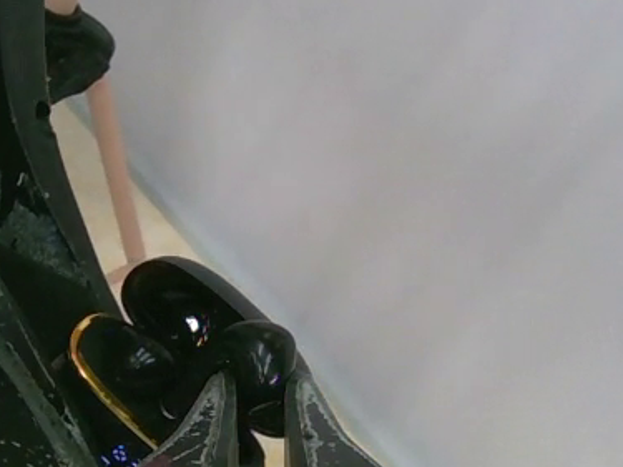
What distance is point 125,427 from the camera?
14.5 cm

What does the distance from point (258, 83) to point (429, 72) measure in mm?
170

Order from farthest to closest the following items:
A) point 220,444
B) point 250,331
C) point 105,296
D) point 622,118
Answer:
point 622,118, point 105,296, point 250,331, point 220,444

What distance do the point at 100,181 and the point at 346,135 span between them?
0.845 ft

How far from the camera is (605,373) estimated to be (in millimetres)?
563

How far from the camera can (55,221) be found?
157 millimetres

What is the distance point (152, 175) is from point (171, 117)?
0.231ft

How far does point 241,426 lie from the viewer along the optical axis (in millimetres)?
107

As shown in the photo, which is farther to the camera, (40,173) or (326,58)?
(326,58)

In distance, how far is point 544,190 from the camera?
0.557 m

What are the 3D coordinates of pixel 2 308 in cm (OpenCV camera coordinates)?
(-5.9, 1.4, 13.4)

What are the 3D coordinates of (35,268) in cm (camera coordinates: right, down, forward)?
(-6.3, 0.8, 16.1)

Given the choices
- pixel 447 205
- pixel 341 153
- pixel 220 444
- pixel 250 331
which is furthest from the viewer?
pixel 341 153

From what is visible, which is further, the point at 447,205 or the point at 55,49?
the point at 447,205

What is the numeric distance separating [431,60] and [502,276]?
7.17 inches

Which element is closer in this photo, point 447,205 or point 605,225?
point 605,225

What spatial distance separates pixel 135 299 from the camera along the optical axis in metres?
0.160

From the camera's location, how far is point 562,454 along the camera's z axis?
599 mm

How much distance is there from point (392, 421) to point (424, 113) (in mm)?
292

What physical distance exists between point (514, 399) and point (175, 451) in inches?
22.05

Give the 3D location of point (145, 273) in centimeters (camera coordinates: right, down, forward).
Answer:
(-3.8, 0.9, 16.0)

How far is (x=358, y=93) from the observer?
62.5 cm

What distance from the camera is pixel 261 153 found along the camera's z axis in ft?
2.283
